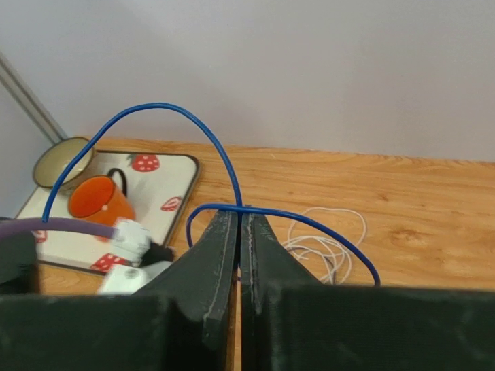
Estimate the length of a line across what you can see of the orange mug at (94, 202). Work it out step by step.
Actual size ≈ 9.9 cm
Opposite edges: (69, 211), (126, 192)
Apparent size = √((126 - 69)² + (211 - 192)²) = 60 px
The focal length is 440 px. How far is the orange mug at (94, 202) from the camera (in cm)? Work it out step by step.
Distance from the camera = focal length · actual size / apparent size = 440 · 9.9 / 60 = 72.6 cm
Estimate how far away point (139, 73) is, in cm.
77.8
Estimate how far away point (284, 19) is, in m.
0.596
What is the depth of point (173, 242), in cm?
73.6
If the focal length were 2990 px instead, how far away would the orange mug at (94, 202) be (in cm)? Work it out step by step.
Distance from the camera = focal length · actual size / apparent size = 2990 · 9.9 / 60 = 493.4 cm
